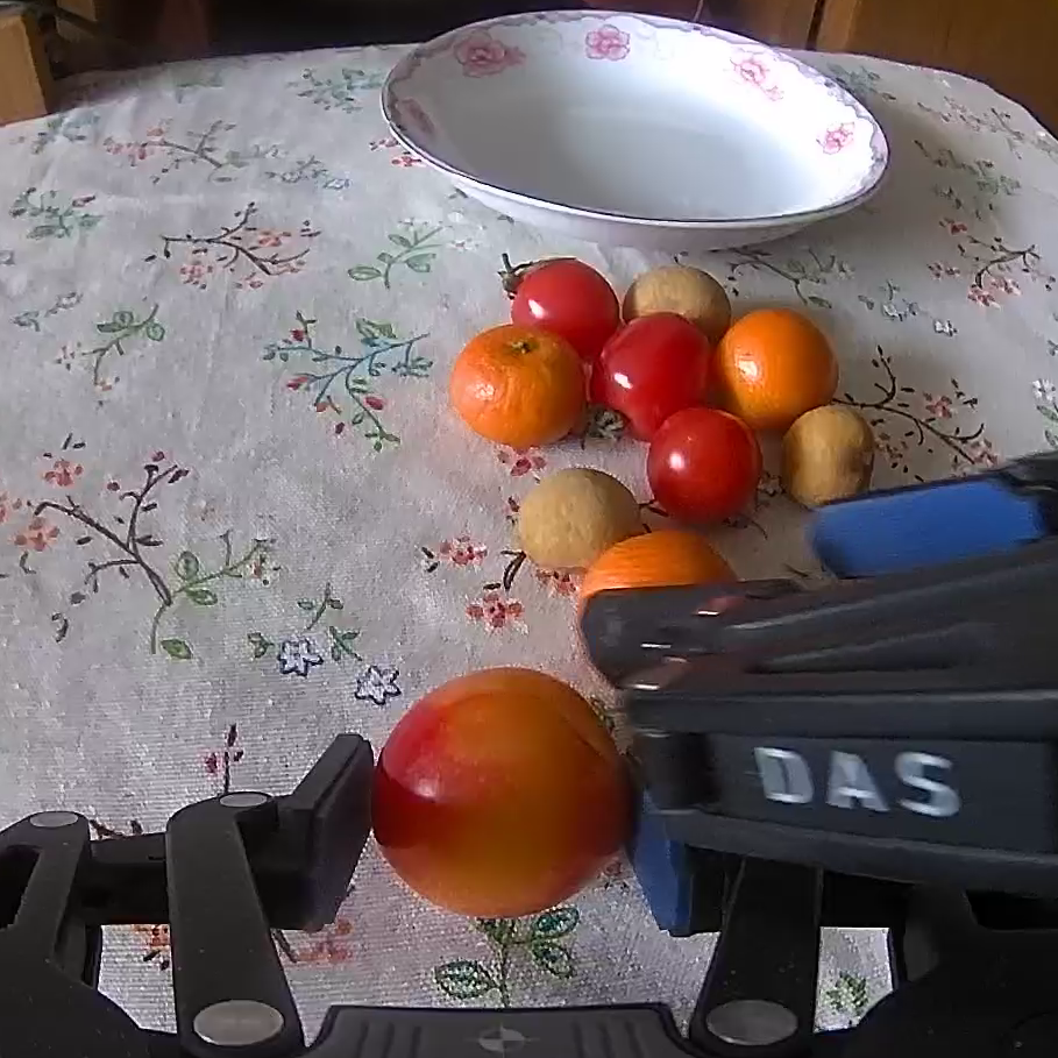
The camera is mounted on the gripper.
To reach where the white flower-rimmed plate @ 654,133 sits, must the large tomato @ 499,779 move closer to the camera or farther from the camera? farther
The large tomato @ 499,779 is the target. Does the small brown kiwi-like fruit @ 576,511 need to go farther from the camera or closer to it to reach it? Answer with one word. closer
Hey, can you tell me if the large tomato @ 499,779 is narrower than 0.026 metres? No.
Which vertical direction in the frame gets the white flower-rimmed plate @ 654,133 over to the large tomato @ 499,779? down
